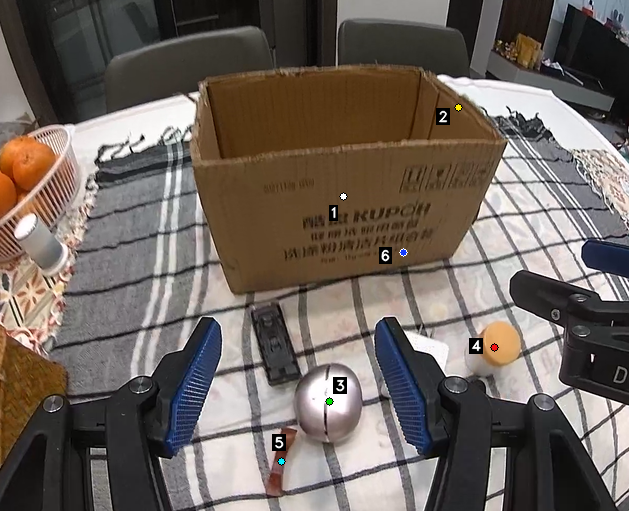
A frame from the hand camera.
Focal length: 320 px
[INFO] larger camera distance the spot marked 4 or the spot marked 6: The spot marked 6
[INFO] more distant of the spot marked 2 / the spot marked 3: The spot marked 2
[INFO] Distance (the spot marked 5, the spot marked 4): 19 cm
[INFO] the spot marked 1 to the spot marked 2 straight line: 16 cm
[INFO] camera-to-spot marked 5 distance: 19 cm
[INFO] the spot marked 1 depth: 21 cm
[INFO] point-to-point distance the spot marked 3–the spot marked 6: 15 cm
